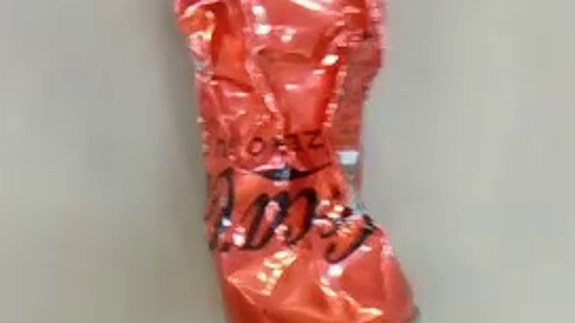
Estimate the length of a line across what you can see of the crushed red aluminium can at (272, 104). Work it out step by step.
True size ≈ 4.3 cm
Endpoints: (199, 117), (368, 89)
Apparent size = √((368 − 199)² + (117 − 89)²) = 171 px
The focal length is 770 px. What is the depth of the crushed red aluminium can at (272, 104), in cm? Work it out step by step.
Depth = focal length × true size / apparent size = 770 × 4.3 / 171 = 19.4 cm
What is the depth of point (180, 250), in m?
0.222
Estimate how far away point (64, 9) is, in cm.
20.4
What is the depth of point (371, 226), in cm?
18.8
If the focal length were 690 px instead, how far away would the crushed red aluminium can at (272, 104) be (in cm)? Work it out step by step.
Depth = focal length × true size / apparent size = 690 × 4.3 / 171 = 17.4 cm
